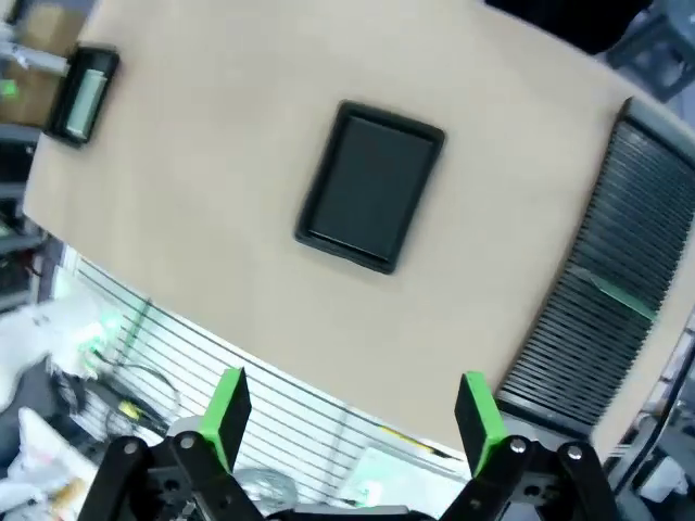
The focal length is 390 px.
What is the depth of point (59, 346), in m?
0.635
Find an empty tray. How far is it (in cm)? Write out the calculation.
Position in the image: (371, 185)
Edges: (342, 256), (395, 114)
Apparent span = √((395 - 342)² + (256 - 114)²) = 152 px
True span ≈ 19.0 cm
Distance from the camera = focal length × true span / apparent span = 390 × 19.0 / 152 = 48.8 cm
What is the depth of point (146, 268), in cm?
56.3
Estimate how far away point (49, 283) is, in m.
1.693
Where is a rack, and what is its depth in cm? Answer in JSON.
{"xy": [592, 315], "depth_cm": 45.2}
